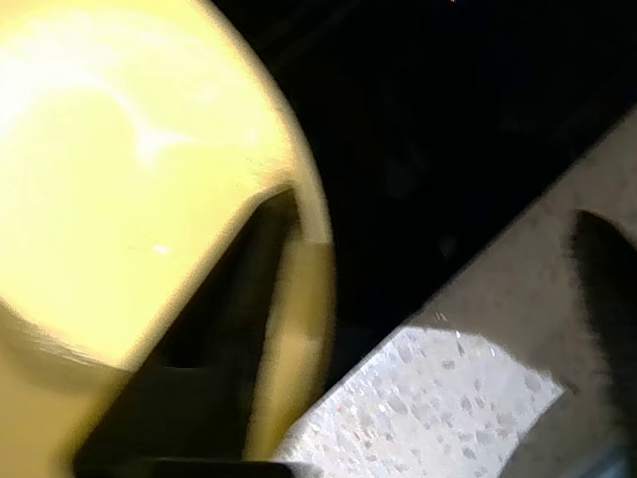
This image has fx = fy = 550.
Measured point to point, the black mat seen at (472, 94) and the surface at (384, 181) are 1 inch apart.
The surface at (7, 388) has a depth from the camera of 7 inches.
Measured from the camera, the black mat seen at (472, 94) is 5 inches away.
Measured from the camera, the surface at (483, 337) is 5 inches away.
Looking through the camera, the pale-yellow bowl seen at (53, 178) is about 7 inches away.
